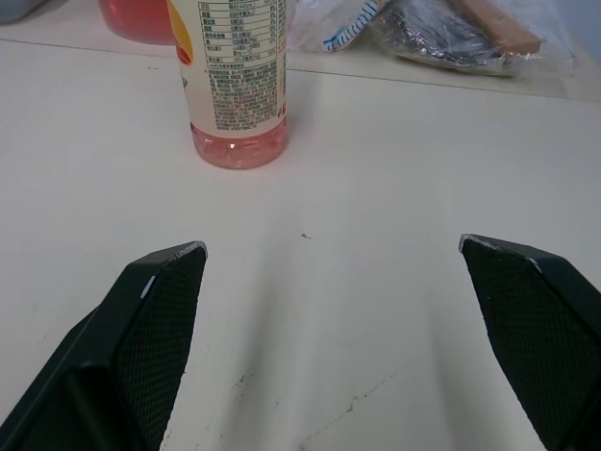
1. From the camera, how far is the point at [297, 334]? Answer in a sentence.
The distance between the lens and the point at [297, 334] is 16.4 centimetres.
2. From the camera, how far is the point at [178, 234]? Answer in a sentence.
The distance between the lens and the point at [178, 234] is 19.8 centimetres.
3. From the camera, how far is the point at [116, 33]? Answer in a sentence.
The distance between the lens and the point at [116, 33] is 34.7 centimetres.
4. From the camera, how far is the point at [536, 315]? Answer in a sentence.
The distance between the lens and the point at [536, 315] is 7.2 centimetres.
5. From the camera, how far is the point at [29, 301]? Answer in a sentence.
The distance between the lens and the point at [29, 301] is 16.9 centimetres.
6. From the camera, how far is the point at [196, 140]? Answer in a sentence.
The distance between the lens and the point at [196, 140] is 22.7 centimetres.
